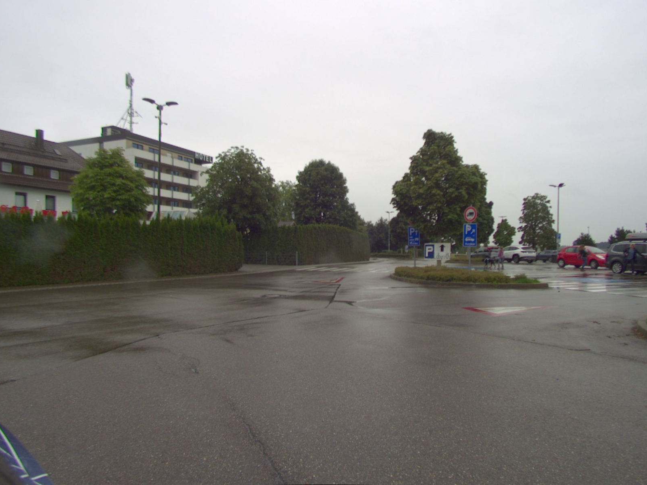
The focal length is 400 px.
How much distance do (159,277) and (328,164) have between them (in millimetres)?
29634

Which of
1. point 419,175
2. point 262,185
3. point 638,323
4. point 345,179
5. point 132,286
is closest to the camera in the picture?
point 638,323

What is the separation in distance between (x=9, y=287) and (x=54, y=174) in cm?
2954

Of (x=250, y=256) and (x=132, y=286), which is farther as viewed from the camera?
(x=250, y=256)

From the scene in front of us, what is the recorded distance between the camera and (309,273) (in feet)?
100

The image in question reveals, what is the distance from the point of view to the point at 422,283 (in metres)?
16.1

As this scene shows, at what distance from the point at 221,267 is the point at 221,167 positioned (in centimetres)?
907

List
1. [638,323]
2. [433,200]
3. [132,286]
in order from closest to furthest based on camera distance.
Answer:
[638,323] < [433,200] < [132,286]

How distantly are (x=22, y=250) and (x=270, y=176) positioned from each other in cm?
1827

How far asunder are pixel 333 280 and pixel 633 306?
11.4 meters

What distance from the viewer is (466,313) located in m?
8.87

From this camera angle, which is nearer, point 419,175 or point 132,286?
point 419,175

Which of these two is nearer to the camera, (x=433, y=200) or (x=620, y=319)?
(x=620, y=319)

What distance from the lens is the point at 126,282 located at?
18714 millimetres

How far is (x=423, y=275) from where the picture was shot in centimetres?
1646

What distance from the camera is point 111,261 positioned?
61.1 ft

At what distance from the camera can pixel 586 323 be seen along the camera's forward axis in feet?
24.6

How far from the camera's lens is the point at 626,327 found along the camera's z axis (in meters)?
6.96

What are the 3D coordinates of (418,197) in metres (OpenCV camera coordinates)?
(4.01, -1.87, 16.95)

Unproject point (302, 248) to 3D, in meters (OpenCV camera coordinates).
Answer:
(-1.55, 0.41, 29.40)

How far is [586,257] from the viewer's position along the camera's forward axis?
23.1m

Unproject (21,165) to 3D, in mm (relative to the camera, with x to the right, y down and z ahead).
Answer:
(-27743, -6841, 37304)

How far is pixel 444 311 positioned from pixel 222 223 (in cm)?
1831
